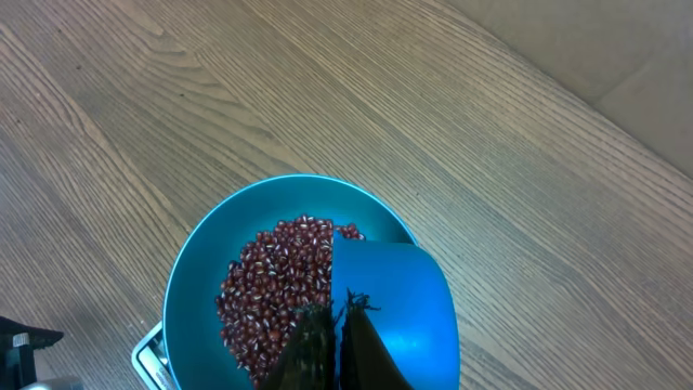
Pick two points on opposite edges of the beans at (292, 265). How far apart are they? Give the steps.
True span ≈ 12.0 cm
Edge pixels: (226, 345), (330, 220)
Apparent span = √((330 - 226)² + (345 - 220)²) = 163 px
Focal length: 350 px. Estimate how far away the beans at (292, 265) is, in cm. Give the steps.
Depth = focal length · true span / apparent span = 350 · 12.0 / 163 = 25.8 cm
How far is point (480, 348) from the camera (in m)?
0.300
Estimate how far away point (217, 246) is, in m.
0.252
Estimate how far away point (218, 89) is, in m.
0.373
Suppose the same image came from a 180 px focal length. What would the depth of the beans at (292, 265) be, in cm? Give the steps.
Depth = focal length · true span / apparent span = 180 · 12.0 / 163 = 13.3 cm
